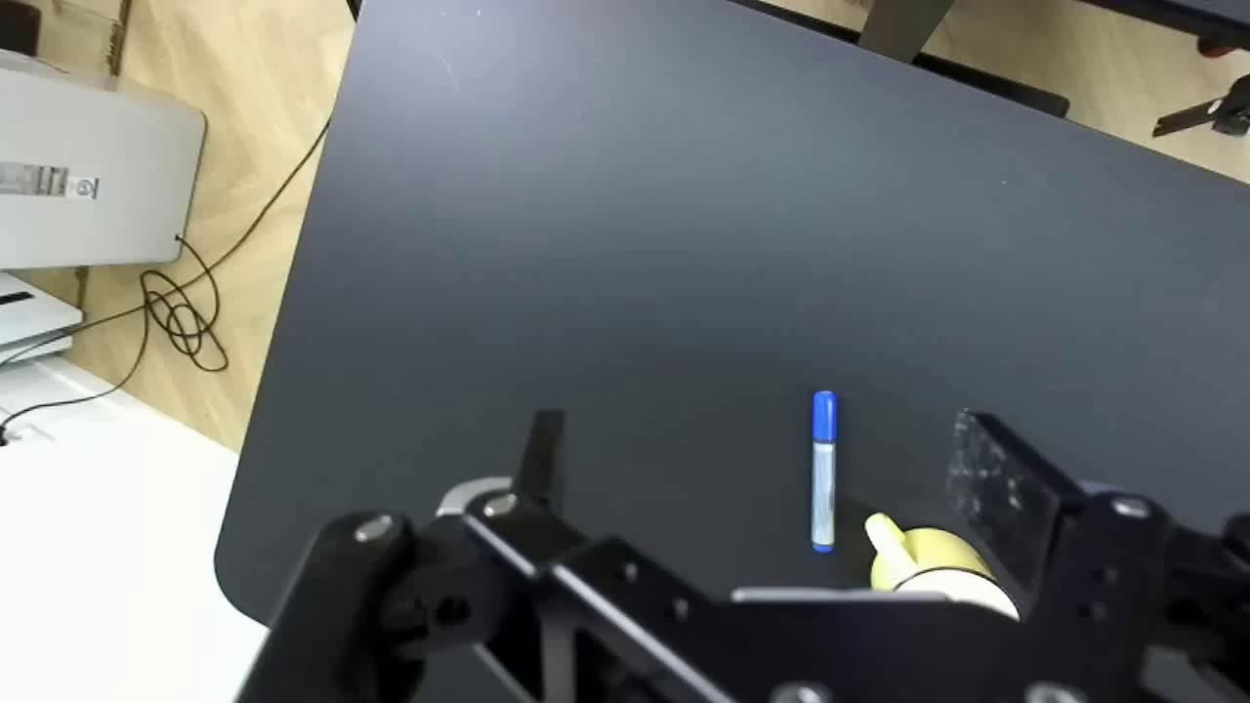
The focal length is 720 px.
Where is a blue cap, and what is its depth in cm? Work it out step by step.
Position in the image: (822, 401)
Endpoints: (824, 391), (824, 441)
Size in pixels = 441 - 391 = 50 px
Actual size ~ 4.0 cm
Depth = focal length * actual size / size in pixels = 720 * 4.0 / 50 = 57.6 cm
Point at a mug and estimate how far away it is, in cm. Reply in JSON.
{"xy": [926, 559], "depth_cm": 50.5}
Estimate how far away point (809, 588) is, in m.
0.595
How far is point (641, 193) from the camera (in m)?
0.573
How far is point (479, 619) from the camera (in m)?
0.116
